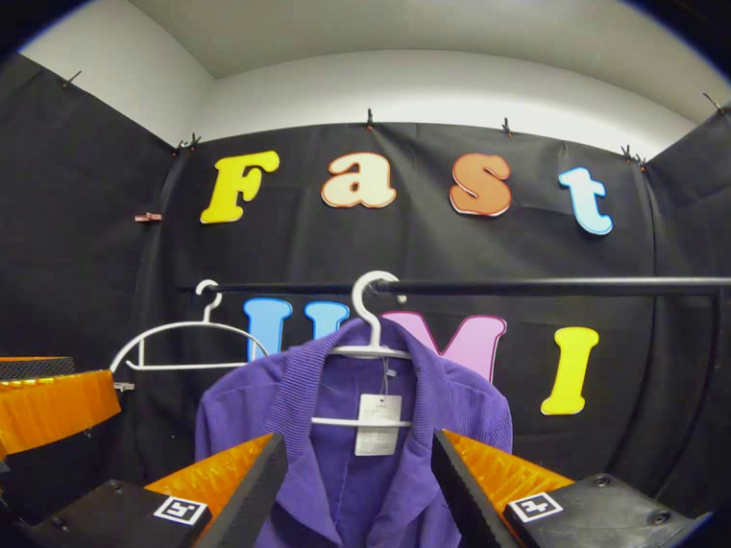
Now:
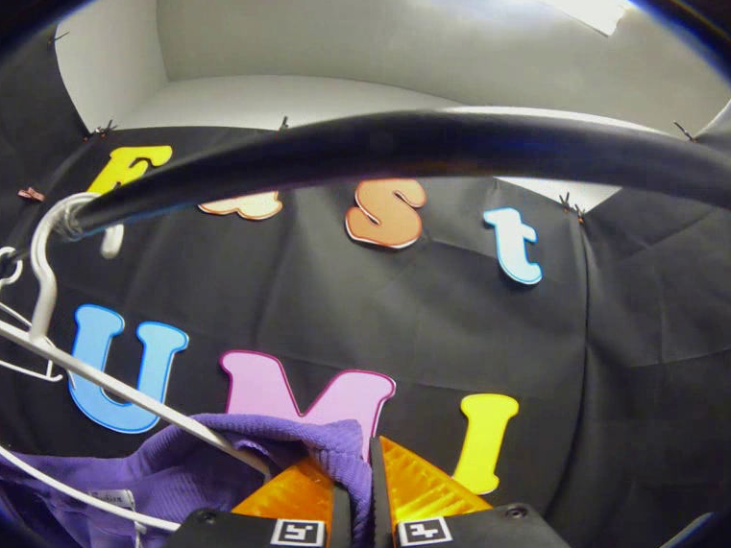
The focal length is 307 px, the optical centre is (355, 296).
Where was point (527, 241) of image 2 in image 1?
[598, 196]
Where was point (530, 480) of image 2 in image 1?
[611, 401]
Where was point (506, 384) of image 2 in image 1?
[589, 318]
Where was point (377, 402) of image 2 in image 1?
[494, 339]
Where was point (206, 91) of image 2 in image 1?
[261, 81]
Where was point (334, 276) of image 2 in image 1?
[452, 246]
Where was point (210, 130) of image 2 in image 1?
[302, 129]
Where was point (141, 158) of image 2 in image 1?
[251, 166]
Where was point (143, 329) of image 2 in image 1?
[310, 309]
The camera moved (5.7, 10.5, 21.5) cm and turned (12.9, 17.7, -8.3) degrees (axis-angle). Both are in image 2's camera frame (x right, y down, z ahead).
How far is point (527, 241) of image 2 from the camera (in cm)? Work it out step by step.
Match in image 1: (598, 196)
Lens distortion: too large to triangulate
Depth by eye ≈ 82.4 cm
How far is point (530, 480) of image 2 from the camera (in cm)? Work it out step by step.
Match in image 1: (611, 401)
Lens distortion: too large to triangulate
Depth by eye ≈ 58.3 cm
